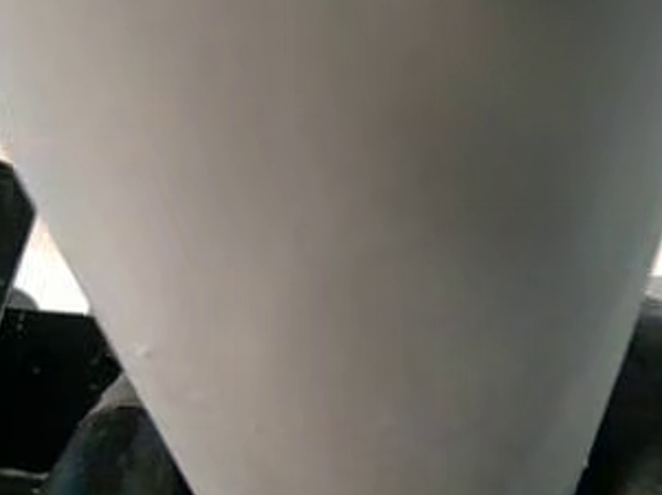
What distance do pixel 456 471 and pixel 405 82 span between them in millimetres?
28

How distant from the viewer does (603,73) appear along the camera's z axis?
46mm

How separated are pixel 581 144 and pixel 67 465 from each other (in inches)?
1.68

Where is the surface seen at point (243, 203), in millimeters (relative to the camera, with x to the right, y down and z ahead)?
(-5, -2, 50)

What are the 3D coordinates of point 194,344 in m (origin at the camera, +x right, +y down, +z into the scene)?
(-0.008, 0.006, 0.054)

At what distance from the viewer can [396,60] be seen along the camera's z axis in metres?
0.04

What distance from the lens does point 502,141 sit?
48 millimetres

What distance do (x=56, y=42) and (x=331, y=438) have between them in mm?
28

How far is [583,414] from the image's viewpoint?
6.4 centimetres

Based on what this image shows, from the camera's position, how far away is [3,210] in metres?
0.11

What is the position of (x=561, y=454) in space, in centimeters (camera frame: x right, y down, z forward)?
(1.7, 1.5, 6.5)

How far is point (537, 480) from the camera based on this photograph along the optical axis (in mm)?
66

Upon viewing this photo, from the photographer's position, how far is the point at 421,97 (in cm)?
4.5

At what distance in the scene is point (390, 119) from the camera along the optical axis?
0.150 feet

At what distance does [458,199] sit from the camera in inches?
1.98

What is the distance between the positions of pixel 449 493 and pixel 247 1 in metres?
0.04
